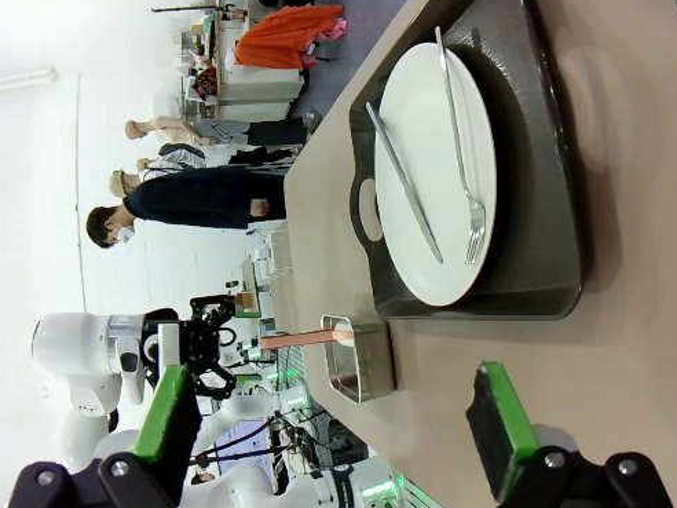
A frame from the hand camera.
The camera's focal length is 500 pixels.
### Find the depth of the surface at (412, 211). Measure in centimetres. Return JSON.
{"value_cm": 53.5}

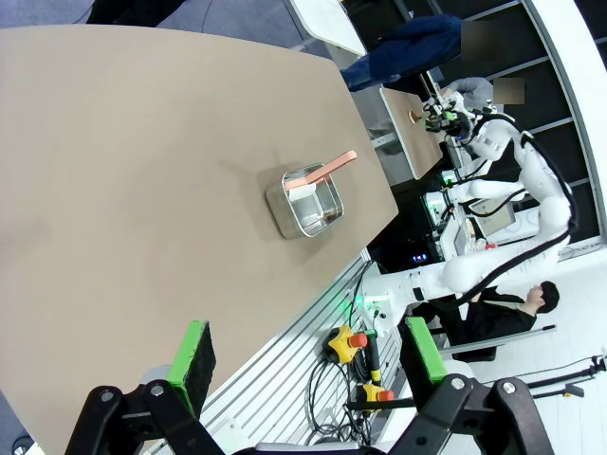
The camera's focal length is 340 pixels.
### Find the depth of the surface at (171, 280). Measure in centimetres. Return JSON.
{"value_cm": 44.0}

